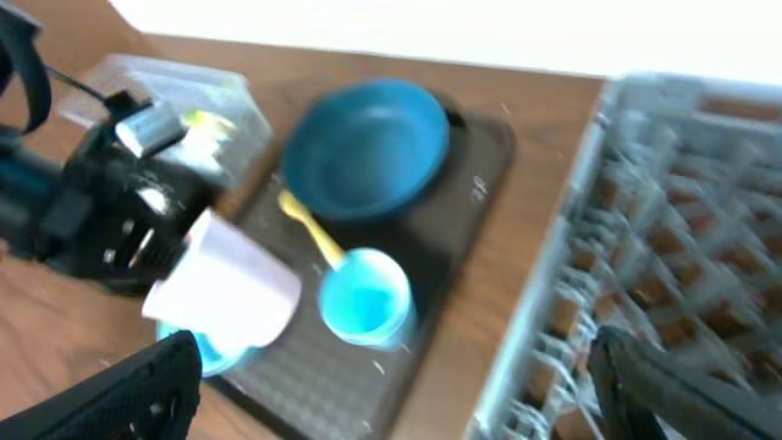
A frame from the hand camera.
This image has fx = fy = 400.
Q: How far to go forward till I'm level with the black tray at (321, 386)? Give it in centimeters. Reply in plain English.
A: Around 21.2 cm to go.
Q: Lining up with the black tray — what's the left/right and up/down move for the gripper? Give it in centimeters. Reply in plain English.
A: Shift 6.6 cm left and 24.0 cm down.
